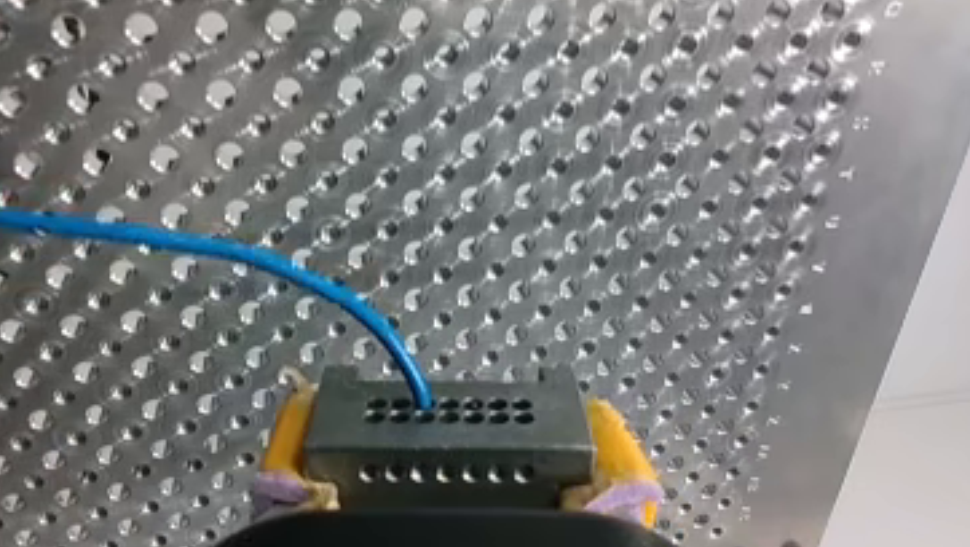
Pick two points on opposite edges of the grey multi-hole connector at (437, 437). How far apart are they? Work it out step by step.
True span ≈ 4.1 cm
Opposite edges: (306, 437), (590, 437)
Span in the image = 590 - 306 = 284 px
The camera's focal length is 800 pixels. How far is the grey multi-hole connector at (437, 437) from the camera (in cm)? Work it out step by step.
Depth = focal length × true span / span in the image = 800 × 4.1 / 284 = 11.5 cm
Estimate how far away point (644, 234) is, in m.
0.30
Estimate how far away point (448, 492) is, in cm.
11.7
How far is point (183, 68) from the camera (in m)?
0.24
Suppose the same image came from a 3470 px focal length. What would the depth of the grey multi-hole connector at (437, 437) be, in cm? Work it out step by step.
Depth = focal length × true span / span in the image = 3470 × 4.1 / 284 = 50.1 cm
